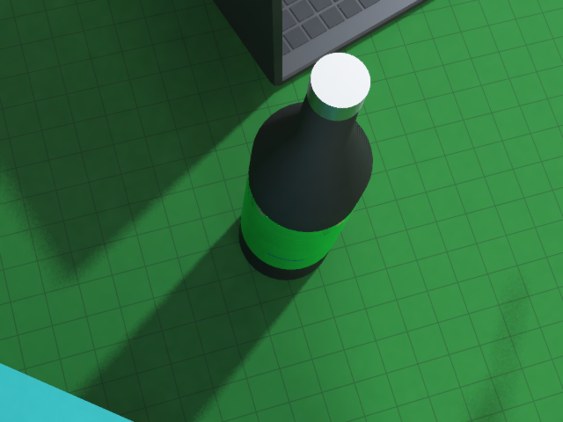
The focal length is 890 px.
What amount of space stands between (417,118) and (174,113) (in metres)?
0.208

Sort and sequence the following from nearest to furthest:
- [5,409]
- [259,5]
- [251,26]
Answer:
[5,409]
[259,5]
[251,26]

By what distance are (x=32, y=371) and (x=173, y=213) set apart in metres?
0.165

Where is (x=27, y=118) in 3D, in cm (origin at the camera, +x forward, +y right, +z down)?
(74.2, -21.0, -7.7)

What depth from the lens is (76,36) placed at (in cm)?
76.7

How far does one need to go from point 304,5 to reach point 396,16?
0.269ft

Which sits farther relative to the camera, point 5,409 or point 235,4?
point 235,4

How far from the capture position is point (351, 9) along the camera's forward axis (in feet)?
2.569

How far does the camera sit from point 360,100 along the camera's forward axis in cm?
44.3

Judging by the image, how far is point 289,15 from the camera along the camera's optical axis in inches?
30.55

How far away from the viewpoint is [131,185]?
2.406 feet

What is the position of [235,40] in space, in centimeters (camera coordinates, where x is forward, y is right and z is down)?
(77.9, -4.0, -14.9)

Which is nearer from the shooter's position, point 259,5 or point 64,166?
point 259,5

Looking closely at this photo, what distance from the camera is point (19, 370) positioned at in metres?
0.684

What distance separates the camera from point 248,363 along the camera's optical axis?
701 mm

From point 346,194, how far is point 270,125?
2.45 inches

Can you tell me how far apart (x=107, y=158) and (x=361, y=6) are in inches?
10.16

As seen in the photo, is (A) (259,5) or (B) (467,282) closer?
(A) (259,5)

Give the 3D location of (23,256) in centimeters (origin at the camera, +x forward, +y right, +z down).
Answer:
(70.9, -20.5, 3.6)

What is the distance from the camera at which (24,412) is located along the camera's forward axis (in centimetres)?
36.4

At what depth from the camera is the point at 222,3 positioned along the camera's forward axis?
0.755 meters

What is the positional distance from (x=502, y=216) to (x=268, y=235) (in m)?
0.242

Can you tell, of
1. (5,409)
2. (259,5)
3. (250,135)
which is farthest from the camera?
(250,135)
